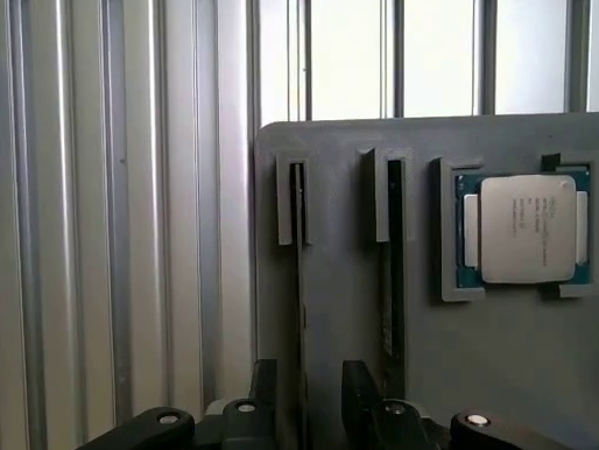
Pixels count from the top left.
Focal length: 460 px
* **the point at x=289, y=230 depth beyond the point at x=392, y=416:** 7 cm
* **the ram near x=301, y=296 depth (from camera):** 18 cm
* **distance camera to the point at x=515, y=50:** 20 cm
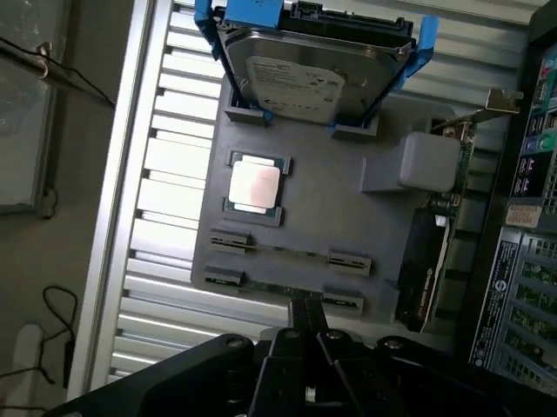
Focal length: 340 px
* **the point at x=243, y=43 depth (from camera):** 18 cm
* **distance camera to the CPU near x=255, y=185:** 30 cm
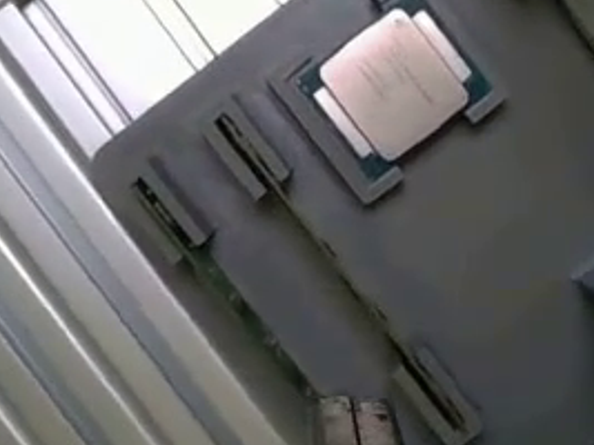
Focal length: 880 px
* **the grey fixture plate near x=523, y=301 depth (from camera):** 32 cm
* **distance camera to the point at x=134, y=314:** 33 cm
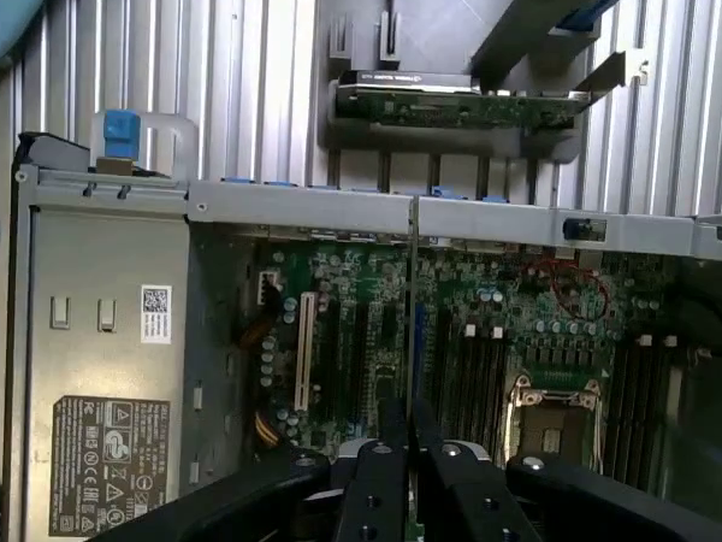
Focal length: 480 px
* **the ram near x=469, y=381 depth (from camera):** 36 cm
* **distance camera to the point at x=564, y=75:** 37 cm
